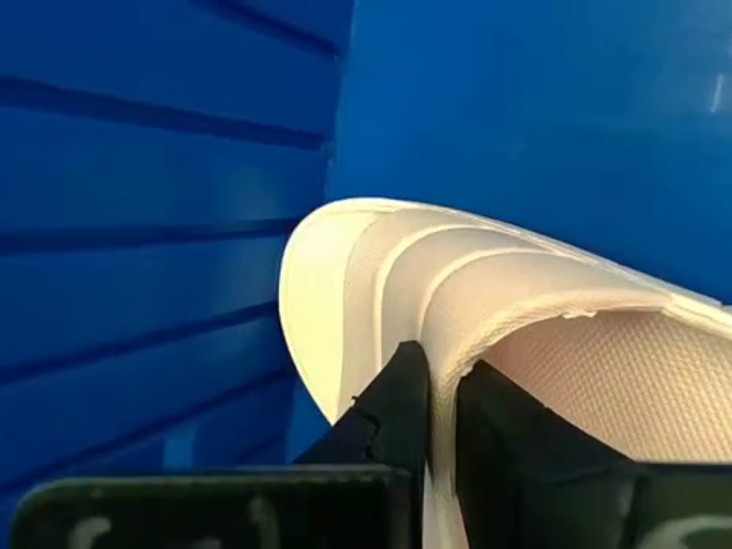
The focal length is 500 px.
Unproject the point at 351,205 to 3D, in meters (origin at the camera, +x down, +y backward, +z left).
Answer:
(-0.023, -0.167, 0.005)

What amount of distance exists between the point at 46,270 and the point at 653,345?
5.73 inches

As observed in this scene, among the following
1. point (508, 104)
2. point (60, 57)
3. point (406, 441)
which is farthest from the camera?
point (508, 104)

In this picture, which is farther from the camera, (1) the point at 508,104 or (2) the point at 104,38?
(1) the point at 508,104

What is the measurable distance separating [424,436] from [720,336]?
8.0cm

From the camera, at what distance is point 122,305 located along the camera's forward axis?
0.139 metres

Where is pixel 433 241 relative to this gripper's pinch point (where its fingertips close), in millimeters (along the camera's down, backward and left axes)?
(-29, -23, -3)

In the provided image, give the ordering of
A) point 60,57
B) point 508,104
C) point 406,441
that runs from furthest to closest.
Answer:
point 508,104
point 60,57
point 406,441

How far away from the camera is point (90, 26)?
11.1 cm

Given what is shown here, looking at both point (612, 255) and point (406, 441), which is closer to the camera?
point (406, 441)

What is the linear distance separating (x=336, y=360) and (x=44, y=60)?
0.354ft

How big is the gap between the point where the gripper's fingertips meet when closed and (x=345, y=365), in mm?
53

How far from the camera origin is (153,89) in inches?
5.00

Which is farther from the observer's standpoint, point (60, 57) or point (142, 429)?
point (142, 429)

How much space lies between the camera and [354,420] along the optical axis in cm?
6.9

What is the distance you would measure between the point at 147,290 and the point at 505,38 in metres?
0.133

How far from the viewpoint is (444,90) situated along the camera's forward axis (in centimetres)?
16.7

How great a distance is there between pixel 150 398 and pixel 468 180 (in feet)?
0.410

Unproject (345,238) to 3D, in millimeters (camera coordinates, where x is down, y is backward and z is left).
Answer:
(-12, -164, 7)

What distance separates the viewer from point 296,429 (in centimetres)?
22.4

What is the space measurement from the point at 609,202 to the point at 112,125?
13.6 cm

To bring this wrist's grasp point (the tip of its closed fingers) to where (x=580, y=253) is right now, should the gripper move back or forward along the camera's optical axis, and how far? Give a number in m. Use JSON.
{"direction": "forward", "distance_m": 0.033}

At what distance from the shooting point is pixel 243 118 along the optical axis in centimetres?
15.2

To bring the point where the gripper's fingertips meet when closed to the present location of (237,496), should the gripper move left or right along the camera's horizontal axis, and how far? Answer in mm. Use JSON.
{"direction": "left", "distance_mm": 24}

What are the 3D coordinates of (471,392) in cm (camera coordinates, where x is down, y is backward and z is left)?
(1.9, -7.9, -1.7)

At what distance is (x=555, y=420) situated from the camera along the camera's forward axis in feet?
0.226

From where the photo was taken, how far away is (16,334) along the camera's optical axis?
119mm
